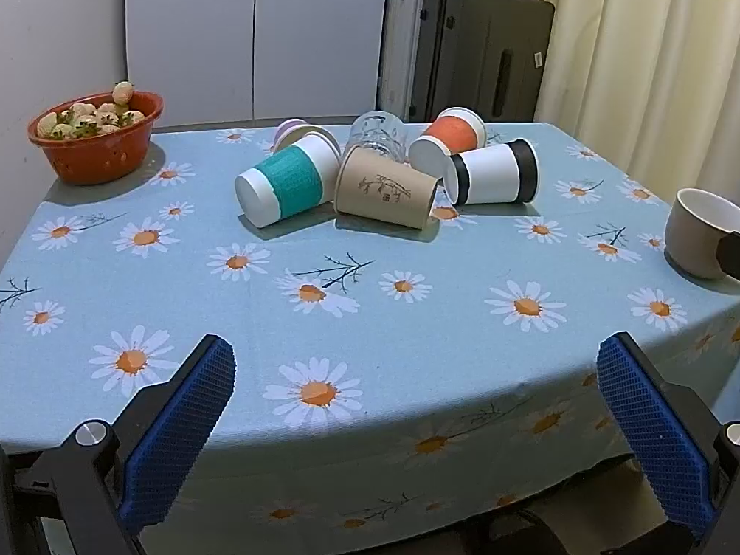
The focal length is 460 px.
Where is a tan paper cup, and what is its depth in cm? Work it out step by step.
Position in the image: (373, 187)
Endpoints: (338, 177), (432, 198)
Size in pixels = √((432 − 338)² + (198 − 177)²) = 96 px
Physical size ≈ 9.0 cm
Depth = focal length × physical size / size in pixels = 460 × 9.0 / 96 = 43.1 cm
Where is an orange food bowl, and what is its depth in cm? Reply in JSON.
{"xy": [94, 160], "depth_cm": 41.2}
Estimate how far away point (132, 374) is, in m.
0.245
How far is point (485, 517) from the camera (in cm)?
52.5
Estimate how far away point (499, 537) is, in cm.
49.3
